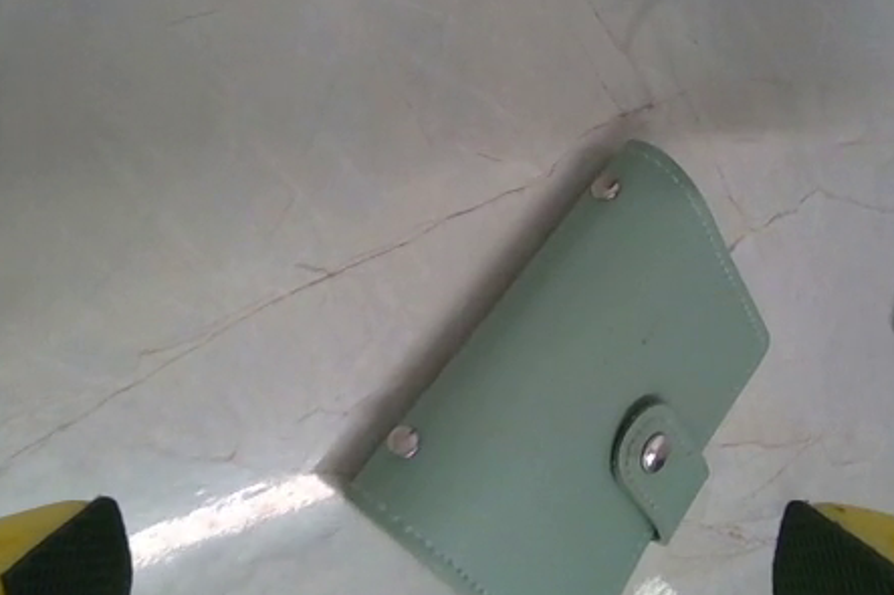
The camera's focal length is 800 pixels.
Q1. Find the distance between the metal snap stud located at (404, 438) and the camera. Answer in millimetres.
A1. 161

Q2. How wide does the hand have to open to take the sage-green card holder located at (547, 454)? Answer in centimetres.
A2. 10.5

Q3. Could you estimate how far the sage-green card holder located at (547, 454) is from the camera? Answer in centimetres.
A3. 17.2

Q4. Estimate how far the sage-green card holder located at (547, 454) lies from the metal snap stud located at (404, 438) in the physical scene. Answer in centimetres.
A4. 3.3

